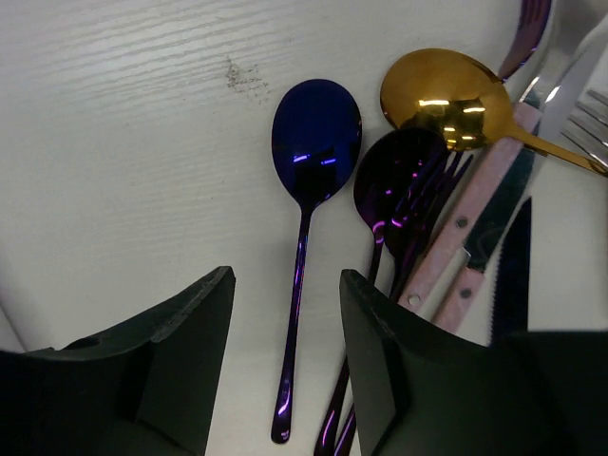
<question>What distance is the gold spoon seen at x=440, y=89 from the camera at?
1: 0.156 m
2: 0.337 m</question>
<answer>1: 0.156 m</answer>
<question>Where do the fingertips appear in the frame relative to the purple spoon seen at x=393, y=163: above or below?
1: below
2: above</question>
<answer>1: below</answer>
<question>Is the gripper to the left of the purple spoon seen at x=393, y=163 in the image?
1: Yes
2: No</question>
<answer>1: Yes</answer>
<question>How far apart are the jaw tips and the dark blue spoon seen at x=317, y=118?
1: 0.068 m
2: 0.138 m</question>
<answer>1: 0.068 m</answer>
